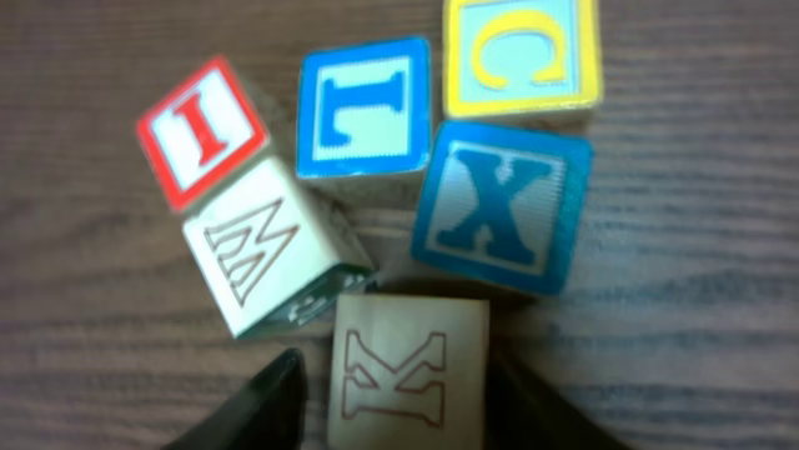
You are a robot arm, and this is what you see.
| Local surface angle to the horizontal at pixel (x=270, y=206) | 1 degree |
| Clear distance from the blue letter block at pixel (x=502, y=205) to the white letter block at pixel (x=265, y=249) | 1.5 centimeters |
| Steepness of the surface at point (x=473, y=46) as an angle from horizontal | 1 degree |
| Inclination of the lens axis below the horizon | 73 degrees |
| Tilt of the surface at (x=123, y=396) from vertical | 90 degrees |
